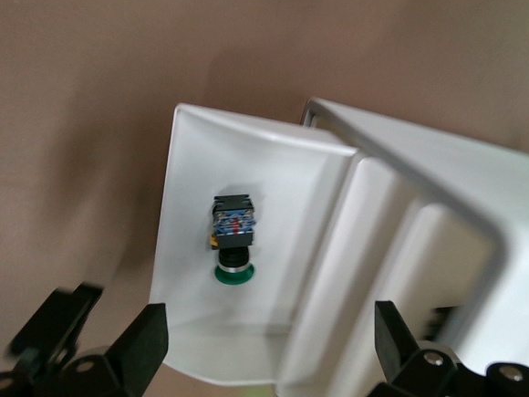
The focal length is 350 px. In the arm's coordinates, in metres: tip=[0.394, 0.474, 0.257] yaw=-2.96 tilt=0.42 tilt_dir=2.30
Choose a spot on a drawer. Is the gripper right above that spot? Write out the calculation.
Drawer: pixel (181, 196)
Spot straight below the gripper: (235, 162)
Error right in the picture ≈ -0.049 m
Error up in the picture ≈ -0.023 m
Picture right, in the arm's axes = (cos(yaw), sin(yaw)) = (cos(-2.96), sin(-2.96)) = (-0.984, -0.181)
Picture up, in the arm's axes = (-sin(yaw), cos(yaw)) = (0.181, -0.984)
Move = error right · picture right + error up · picture up = -0.049 · (-0.984, -0.181) + (-0.023) · (0.181, -0.984) = (0.044, 0.032) m
Target = tip + move = (0.394, 0.474) + (0.044, 0.032) = (0.438, 0.506) m
Distance to move = √(0.044² + 0.032²) = 0.054 m
Lined up (within 0.02 m)? 0.054 ≥ 0.02, so no
